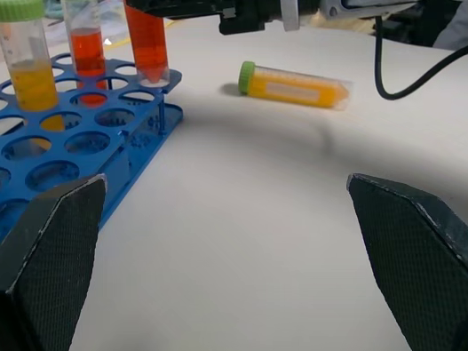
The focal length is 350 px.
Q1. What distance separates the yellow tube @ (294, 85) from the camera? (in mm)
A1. 377 mm.

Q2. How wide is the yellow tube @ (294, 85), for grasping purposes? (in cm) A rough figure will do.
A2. 3 cm.

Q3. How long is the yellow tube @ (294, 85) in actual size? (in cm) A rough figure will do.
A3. 12 cm.

